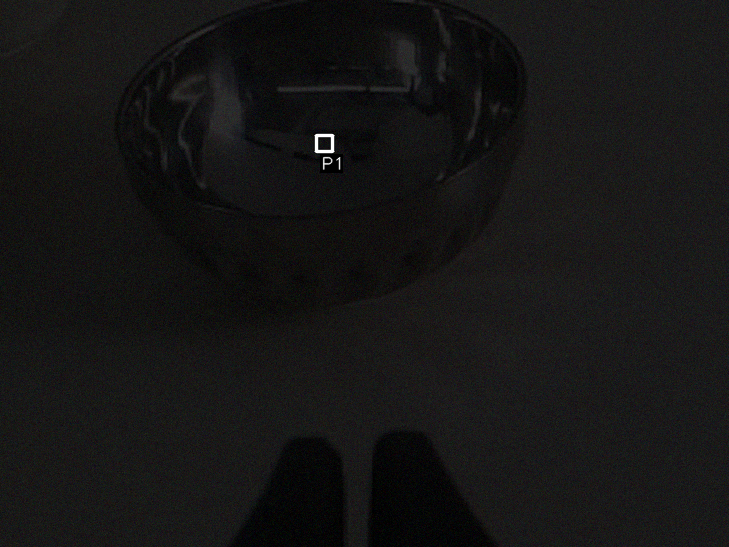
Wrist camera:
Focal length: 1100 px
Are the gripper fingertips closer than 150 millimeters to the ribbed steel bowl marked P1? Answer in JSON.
{"result": false}
